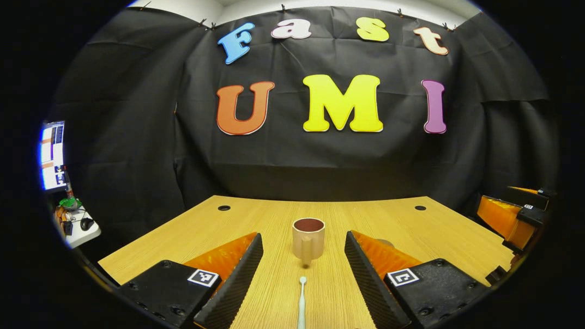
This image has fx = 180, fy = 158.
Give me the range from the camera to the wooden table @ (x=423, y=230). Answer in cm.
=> approx. 38.5 cm
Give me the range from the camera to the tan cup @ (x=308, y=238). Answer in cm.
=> approx. 30.1 cm
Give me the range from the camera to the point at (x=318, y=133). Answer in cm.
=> approx. 67.7 cm
